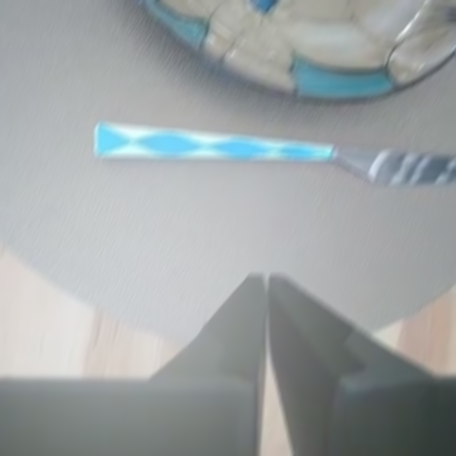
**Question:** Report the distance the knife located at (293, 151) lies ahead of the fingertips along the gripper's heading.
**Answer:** Approximately 12.0 centimeters

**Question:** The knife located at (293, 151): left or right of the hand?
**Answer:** Right

